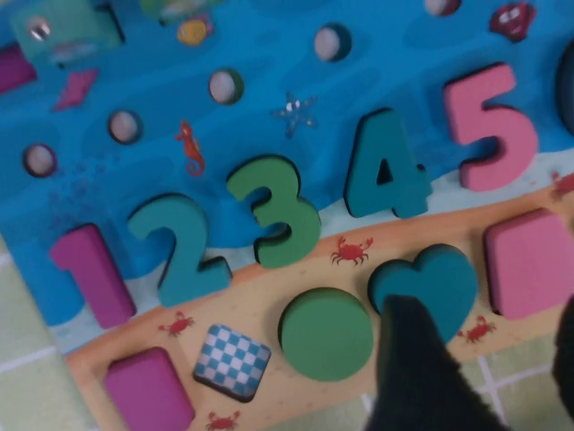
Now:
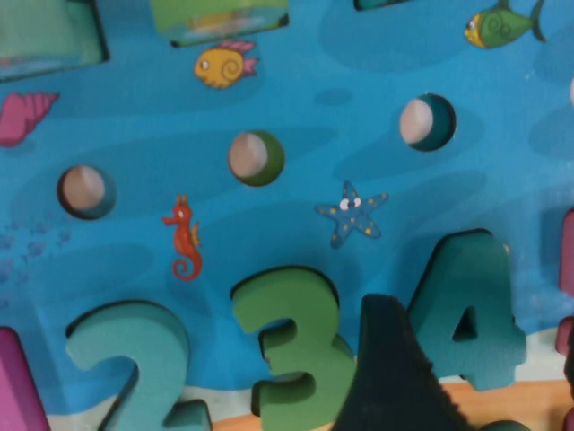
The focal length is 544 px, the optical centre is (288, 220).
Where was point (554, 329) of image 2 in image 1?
[456, 170]
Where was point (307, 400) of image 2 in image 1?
[287, 241]
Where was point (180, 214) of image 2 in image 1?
[185, 131]
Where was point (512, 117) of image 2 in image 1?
[389, 27]
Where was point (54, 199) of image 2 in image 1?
[106, 135]
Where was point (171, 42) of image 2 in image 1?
[160, 22]
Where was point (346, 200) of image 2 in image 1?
[290, 104]
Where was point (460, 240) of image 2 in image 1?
[370, 117]
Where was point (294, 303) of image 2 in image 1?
[267, 177]
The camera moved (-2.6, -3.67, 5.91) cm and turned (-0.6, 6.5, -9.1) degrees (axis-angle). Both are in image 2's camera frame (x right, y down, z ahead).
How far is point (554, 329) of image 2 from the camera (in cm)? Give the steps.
Same point in image 1: (456, 170)
Lens distortion: small
Without the rotation = (456, 170) rotated by (0.6, -6.5, 9.1) degrees = (397, 187)
Disparity in x = 397 - 554 = -157 px
Pixels from centre = 397 - 288 = 109 px
Depth = (focal length · move right - pixels from centre · move ahead) / disparity = (544 · (-2.6) - 109 · 5.91) / (-157) = (-1414.4 - 644.19) / (-157) = -2058.59 / (-157) = 13.1 cm
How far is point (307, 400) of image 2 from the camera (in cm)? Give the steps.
Same point in image 1: (287, 241)
Lens distortion: small
Without the rotation = (287, 241) rotated by (0.6, -6.5, 9.1) degrees = (222, 230)
Disparity in y = 230 - 400 = -170 px
Pixels from centre = 230 - 220 = 10 px
Depth = (focal length · move down - pixels from centre · move ahead) / disparity = (544 · (-3.67) - 10 · 5.91) / (-170) = (-1996.48 - 59.1) / (-170) = -2055.58 / (-170) = 12.1 cm
